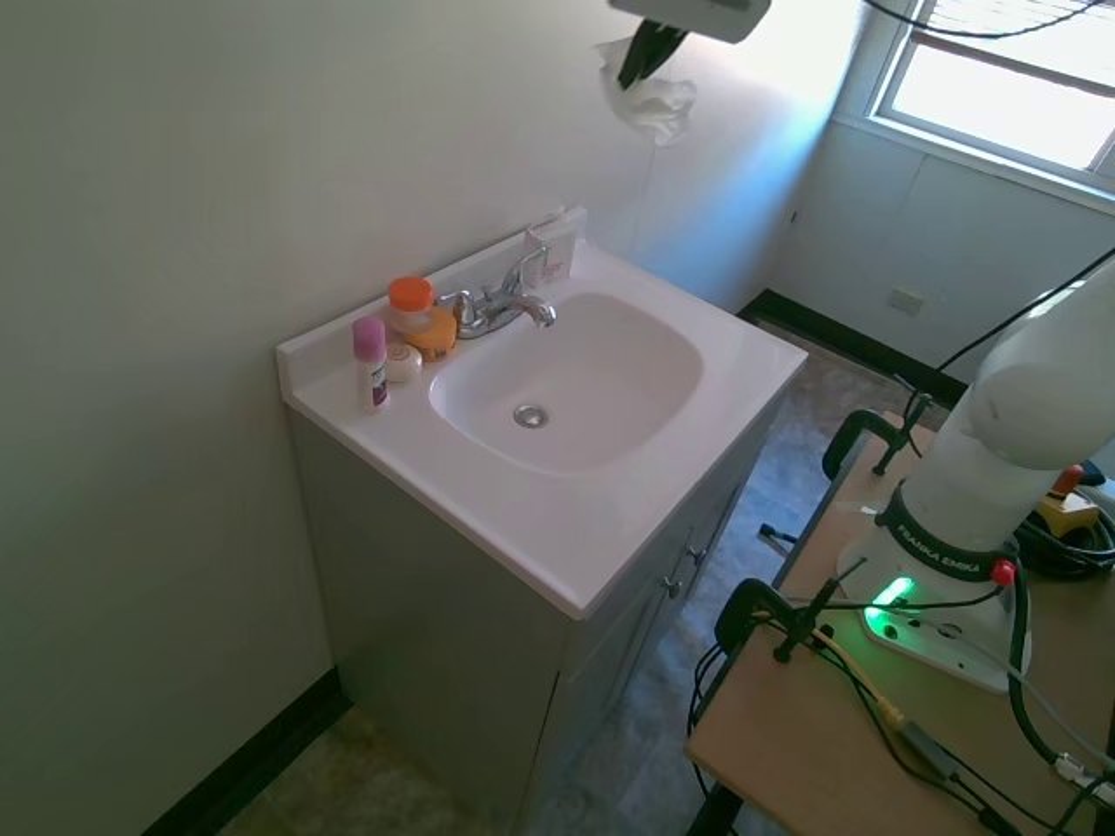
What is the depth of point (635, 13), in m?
0.711
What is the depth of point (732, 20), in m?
0.762
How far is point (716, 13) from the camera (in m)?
0.745
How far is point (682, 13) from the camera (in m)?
0.730
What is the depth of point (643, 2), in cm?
70.2
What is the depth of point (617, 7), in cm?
69.8
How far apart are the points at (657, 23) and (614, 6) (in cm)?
7.0
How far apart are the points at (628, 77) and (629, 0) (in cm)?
11.0
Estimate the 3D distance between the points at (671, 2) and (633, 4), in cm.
4.5
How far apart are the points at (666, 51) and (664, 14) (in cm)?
6.0
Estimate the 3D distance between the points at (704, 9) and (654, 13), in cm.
6.1
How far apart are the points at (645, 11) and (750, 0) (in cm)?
12.7
